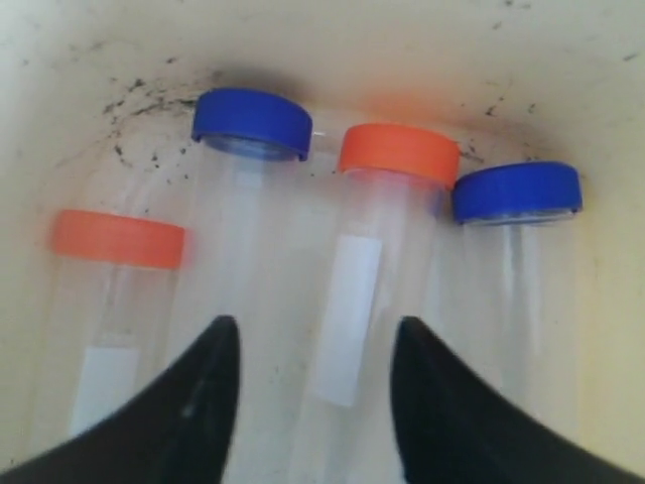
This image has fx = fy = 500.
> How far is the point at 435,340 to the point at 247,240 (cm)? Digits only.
7.0
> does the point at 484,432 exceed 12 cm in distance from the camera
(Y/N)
N
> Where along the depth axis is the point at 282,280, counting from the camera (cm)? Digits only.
15.4
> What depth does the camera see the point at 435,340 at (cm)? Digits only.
10.7
